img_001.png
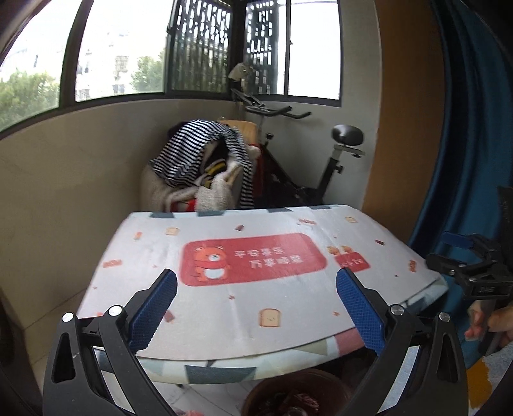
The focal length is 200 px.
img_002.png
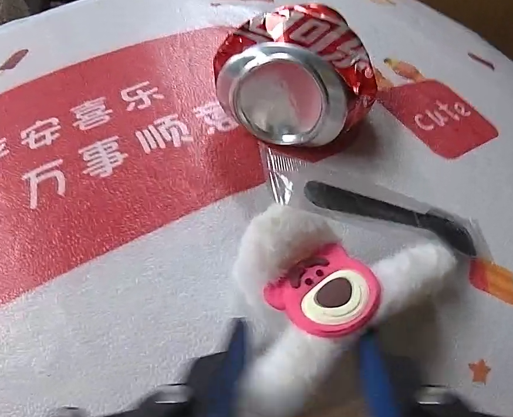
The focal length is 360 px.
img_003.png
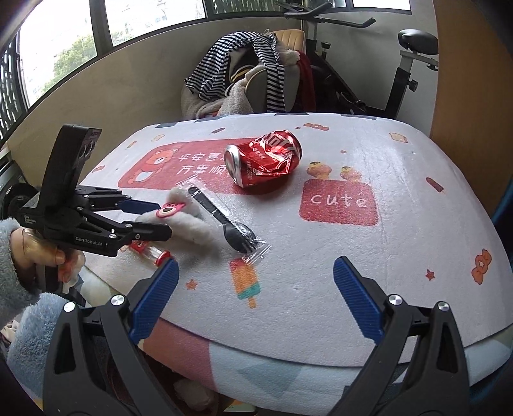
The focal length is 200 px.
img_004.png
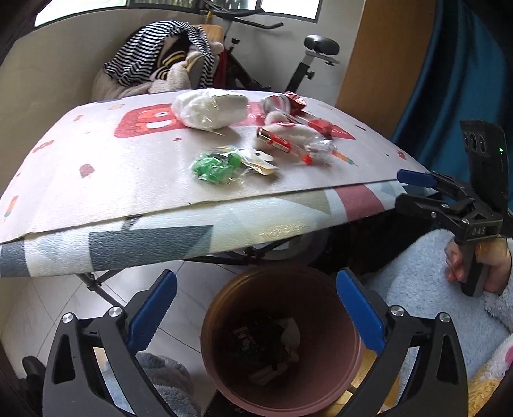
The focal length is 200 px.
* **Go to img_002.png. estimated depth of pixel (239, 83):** 16.8 centimeters
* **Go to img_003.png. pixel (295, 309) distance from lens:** 14.3 centimeters
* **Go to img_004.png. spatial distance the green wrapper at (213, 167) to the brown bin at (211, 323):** 20.9 centimeters
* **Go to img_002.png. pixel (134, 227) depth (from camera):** 15.8 centimeters
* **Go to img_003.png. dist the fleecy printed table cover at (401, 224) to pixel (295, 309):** 15.1 centimeters
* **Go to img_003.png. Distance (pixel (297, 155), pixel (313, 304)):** 18.4 centimeters
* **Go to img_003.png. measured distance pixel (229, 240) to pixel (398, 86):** 90.1 centimeters
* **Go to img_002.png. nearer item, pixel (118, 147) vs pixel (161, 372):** pixel (161, 372)
